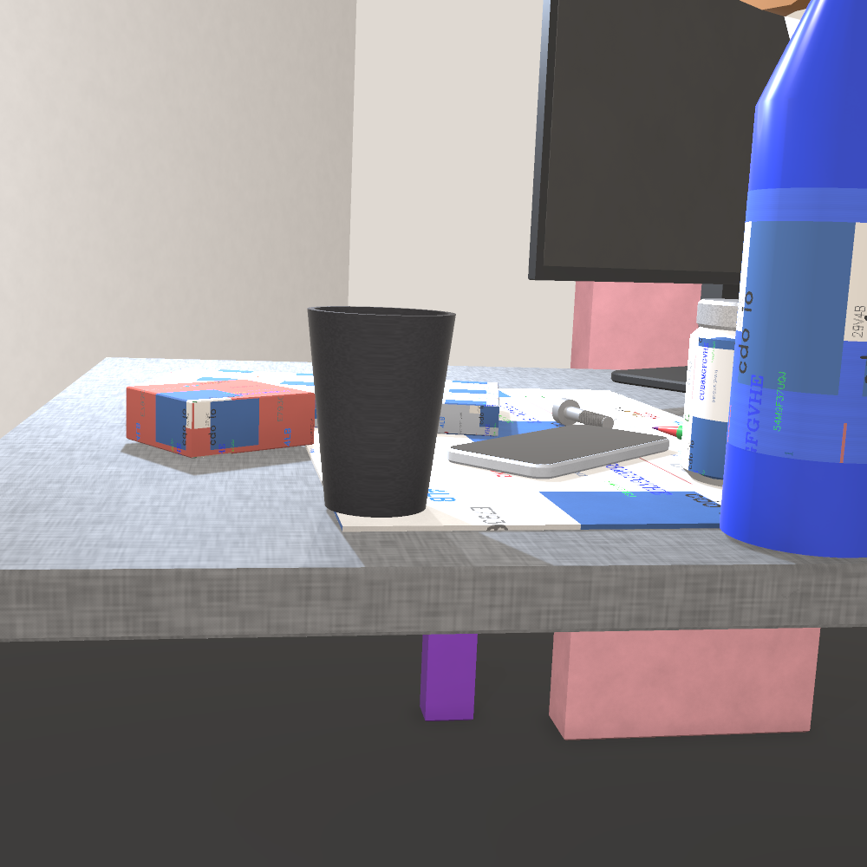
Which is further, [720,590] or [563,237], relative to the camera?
[563,237]

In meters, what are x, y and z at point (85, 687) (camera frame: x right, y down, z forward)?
(-0.710, 0.517, 2.220)

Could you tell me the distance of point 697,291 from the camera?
1.96m

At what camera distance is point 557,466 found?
59.1cm

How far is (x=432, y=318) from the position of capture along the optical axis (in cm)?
47.3

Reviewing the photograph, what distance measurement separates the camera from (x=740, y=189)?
1.06 m

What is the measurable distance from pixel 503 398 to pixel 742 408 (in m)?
0.45

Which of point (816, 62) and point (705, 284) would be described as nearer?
point (816, 62)

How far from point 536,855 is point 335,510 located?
4.378 feet

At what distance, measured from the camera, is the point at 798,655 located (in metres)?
2.11

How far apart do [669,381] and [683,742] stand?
4.085ft

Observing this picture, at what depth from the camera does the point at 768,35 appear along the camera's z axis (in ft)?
3.45

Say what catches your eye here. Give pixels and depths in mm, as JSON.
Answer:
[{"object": "phone", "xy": [557, 451], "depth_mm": 628}, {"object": "cup", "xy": [378, 404], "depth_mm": 474}]

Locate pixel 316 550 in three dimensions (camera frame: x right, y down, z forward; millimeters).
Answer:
(-47, 47, 439)

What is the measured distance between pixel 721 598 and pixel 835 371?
103 millimetres

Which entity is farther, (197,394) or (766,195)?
(197,394)

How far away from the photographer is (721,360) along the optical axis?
57.4 centimetres

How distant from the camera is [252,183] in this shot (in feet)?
15.30
